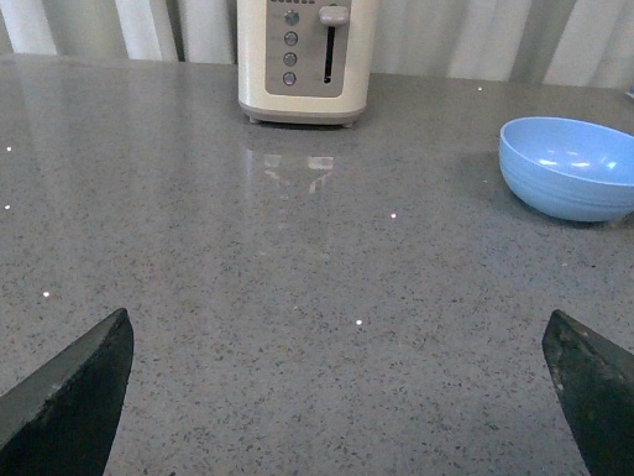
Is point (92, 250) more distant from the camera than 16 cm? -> yep
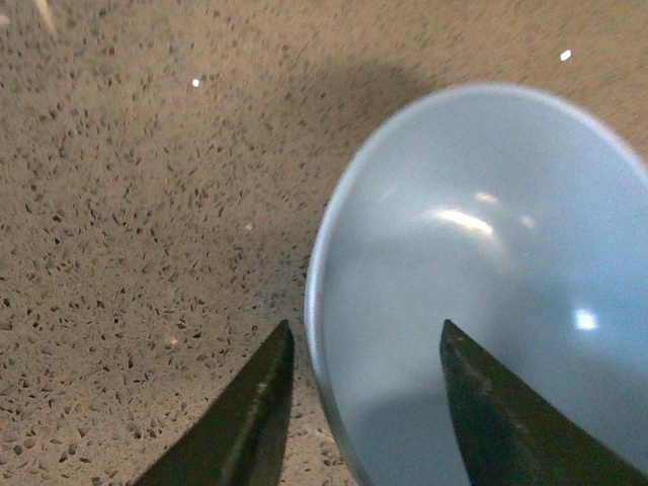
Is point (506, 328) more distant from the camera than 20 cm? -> nope
